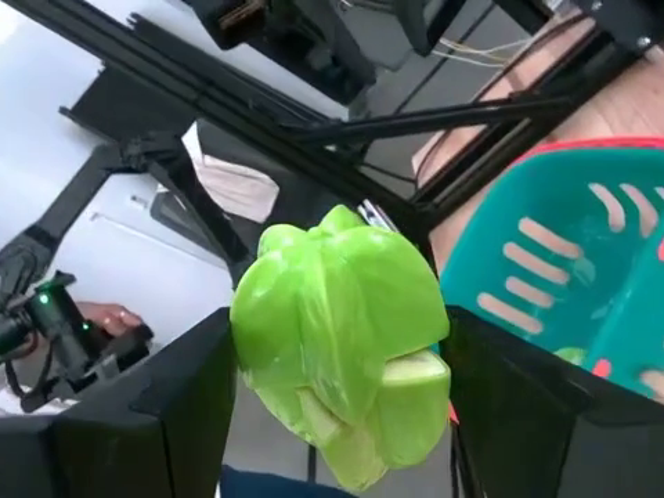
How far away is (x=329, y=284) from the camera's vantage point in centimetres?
8.9

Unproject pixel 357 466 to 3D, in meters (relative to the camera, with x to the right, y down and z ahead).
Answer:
(0.006, 0.050, 0.103)

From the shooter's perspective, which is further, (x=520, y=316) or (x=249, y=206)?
(x=249, y=206)

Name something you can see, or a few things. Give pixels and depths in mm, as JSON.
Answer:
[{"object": "pale green leafy vegetable", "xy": [338, 339], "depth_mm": 89}]

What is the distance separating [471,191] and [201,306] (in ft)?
10.537

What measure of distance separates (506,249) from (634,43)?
0.795 ft

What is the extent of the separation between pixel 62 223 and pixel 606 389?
548 millimetres

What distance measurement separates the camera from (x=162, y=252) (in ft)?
10.067

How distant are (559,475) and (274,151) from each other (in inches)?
20.12

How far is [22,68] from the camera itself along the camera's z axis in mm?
2754

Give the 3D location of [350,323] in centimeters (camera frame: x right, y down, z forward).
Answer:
(0.4, 1.5, 9.1)

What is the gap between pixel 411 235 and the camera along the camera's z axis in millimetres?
634

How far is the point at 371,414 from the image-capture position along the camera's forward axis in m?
0.099

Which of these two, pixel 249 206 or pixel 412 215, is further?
pixel 249 206

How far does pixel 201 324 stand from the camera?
9.3cm

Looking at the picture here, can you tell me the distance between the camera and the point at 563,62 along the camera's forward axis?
53.4cm

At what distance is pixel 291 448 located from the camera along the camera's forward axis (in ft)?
7.911

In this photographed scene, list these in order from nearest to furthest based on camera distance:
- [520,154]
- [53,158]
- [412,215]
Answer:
[520,154], [412,215], [53,158]
